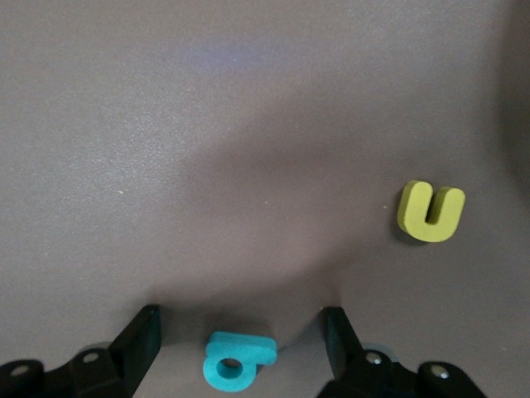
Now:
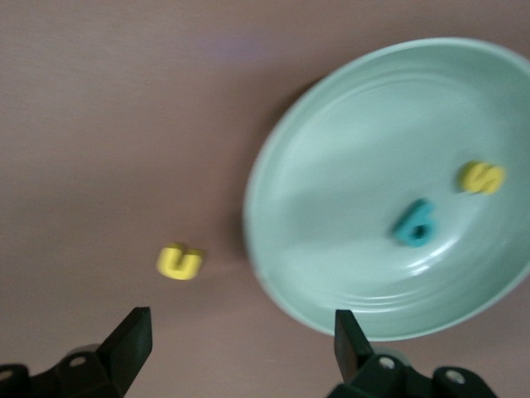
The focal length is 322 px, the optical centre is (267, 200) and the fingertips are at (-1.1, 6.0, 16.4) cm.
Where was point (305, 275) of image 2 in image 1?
out of view
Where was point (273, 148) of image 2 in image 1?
out of view
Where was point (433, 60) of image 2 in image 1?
out of view
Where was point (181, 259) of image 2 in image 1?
[434, 202]
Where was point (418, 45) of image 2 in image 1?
out of view
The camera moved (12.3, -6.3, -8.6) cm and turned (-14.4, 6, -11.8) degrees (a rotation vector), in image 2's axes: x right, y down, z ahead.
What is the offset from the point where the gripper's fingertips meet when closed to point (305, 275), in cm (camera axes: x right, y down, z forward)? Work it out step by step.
Match in image 1: out of view, so can't triangulate
Estimated depth ≈ 22.8 cm
Right of the camera = (x - centre x) · depth / focal length = (305 - 267) · 22.8 / 322 = 2.7 cm
Down from the camera = (y - centre y) · depth / focal length = (275 - 200) · 22.8 / 322 = 5.3 cm
From the fingertips = (right, down, depth) - fingertips = (2.7, 5.3, 22.8) - (-1.1, 6.0, 16.4) = (3.8, -0.7, 6.4) cm
Would the fingertips close on that exact spot? no
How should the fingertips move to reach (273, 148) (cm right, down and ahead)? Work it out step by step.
Match in image 1: out of view, so can't triangulate
Estimated depth ≈ 17.4 cm
Right of the camera = (x - centre x) · depth / focal length = (273 - 267) · 17.4 / 322 = 0.3 cm
Down from the camera = (y - centre y) · depth / focal length = (148 - 200) · 17.4 / 322 = -2.8 cm
From the fingertips = (right, down, depth) - fingertips = (0.3, -2.8, 17.4) - (-1.1, 6.0, 16.4) = (1.4, -8.8, 1.0) cm
Would the fingertips close on that exact spot? no
